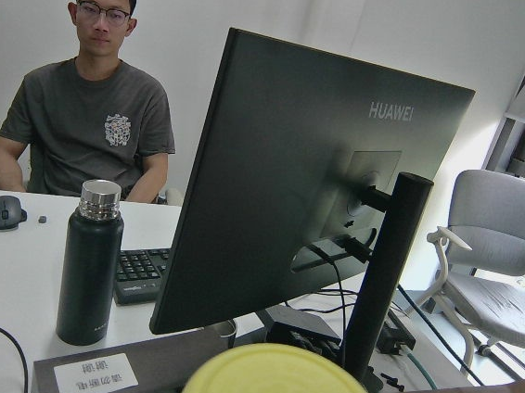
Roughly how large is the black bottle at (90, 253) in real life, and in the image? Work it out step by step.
True span ≈ 23.0 cm
Edge pixels: (77, 344), (102, 180)
Span in pixels = √((102 - 77)² + (344 - 180)²) = 166 px
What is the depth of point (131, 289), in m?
0.701
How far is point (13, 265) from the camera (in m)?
0.724
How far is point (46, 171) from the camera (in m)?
1.343
